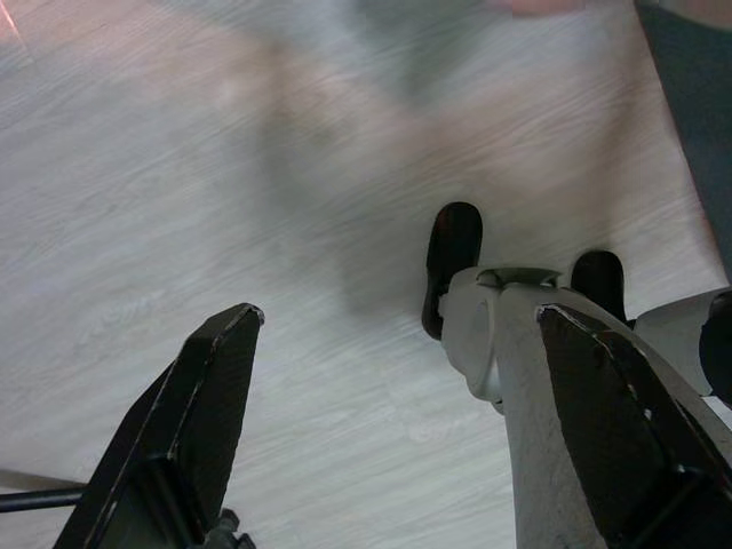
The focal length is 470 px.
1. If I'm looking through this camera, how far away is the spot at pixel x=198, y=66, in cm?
about 57.2 centimetres
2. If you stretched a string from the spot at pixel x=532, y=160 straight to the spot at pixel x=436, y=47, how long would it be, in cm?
about 18.3 centimetres
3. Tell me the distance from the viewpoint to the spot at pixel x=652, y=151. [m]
about 0.587 metres
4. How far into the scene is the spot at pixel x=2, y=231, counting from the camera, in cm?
about 60.6 centimetres
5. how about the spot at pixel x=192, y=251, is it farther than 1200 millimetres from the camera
no
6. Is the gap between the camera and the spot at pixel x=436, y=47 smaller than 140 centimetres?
yes
